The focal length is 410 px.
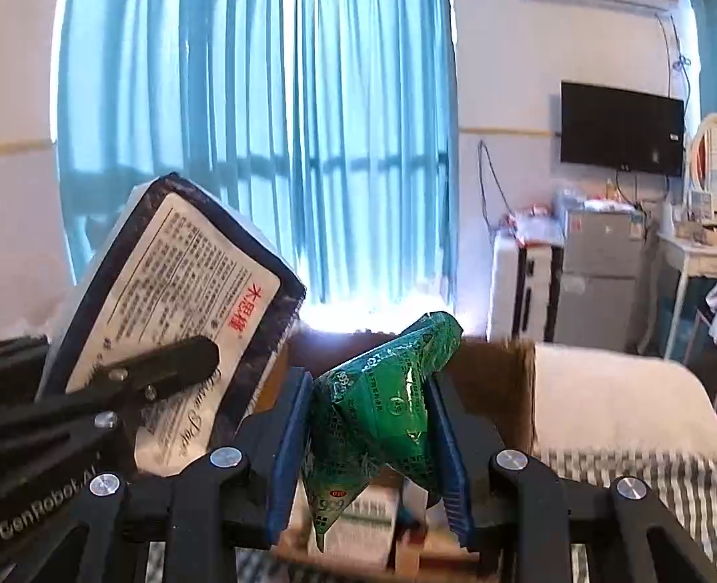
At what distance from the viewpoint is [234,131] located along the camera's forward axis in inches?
65.84

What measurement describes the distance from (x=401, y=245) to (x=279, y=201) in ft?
2.411

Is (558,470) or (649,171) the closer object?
(558,470)

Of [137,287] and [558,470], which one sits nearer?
[137,287]

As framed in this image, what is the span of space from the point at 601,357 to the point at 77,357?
0.726 meters

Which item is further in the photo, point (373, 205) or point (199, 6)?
point (373, 205)

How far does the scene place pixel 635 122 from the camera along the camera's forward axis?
1.610 metres

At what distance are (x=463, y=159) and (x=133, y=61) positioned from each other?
1630 mm

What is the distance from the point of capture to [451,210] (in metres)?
2.141

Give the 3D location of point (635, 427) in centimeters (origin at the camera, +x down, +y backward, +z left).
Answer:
(17.9, -41.9, -35.1)

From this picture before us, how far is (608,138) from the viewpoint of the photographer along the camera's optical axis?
1.691 metres

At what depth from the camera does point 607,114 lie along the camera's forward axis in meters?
1.650

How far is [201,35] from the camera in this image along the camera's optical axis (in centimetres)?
132.5

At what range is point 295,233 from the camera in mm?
2361

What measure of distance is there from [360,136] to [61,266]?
1748 millimetres

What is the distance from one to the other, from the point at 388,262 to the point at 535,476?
235.1cm

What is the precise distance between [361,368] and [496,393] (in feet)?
1.173

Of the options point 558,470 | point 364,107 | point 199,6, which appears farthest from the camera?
point 364,107

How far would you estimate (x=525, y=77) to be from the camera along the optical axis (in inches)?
70.06

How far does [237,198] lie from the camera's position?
178.3 centimetres

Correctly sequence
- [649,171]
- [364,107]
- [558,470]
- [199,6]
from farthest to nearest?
[364,107]
[649,171]
[199,6]
[558,470]

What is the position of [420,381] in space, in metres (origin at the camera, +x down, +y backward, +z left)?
(0.025, -0.114, -0.017)

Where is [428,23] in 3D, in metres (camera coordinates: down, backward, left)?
(-1.468, -1.891, -0.378)
